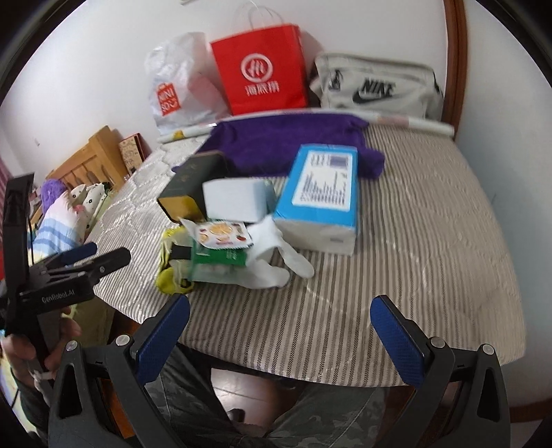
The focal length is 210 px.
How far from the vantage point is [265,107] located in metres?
0.535

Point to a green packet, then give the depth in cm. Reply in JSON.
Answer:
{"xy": [221, 257], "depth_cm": 22.1}

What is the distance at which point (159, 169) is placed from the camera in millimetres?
487

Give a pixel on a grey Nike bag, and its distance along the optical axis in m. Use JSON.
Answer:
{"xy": [376, 86], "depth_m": 0.391}

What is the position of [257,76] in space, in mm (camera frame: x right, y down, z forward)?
(-61, -429, 458)

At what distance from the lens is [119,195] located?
0.463 metres

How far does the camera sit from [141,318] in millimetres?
237

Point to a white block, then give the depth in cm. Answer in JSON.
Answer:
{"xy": [235, 203], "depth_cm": 26.0}

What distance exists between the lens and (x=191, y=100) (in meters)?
0.479

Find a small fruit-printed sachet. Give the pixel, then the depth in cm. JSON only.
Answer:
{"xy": [221, 234], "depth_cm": 24.2}

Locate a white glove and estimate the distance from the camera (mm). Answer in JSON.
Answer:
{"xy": [299, 265], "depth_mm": 226}

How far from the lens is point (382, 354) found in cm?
17.4

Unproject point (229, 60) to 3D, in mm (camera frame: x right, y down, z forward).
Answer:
(-138, -476, 421)

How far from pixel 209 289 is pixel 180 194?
143 millimetres

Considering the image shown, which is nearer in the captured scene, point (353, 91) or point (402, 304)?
point (402, 304)

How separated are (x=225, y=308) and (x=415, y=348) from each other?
0.702 ft

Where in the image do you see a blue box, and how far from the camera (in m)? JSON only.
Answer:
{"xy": [321, 193], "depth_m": 0.235}

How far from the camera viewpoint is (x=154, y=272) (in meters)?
0.283

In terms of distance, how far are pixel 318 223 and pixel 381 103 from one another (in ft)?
1.408

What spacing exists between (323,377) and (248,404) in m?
0.707

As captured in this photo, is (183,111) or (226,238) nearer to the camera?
(226,238)

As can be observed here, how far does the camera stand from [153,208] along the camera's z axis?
0.383m

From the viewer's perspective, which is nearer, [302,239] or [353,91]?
[302,239]
